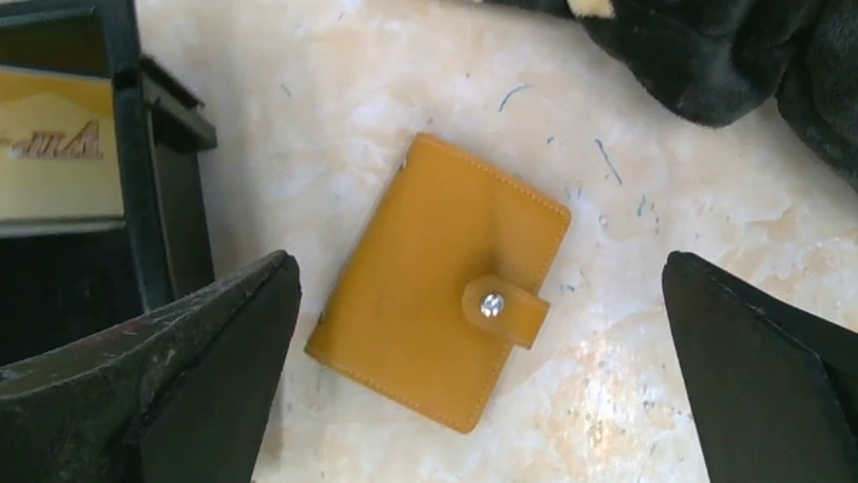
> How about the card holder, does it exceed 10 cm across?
no
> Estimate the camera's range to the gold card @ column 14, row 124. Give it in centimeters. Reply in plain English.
About 21.4 cm.
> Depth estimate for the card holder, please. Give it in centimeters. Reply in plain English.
Looks like 25.2 cm.
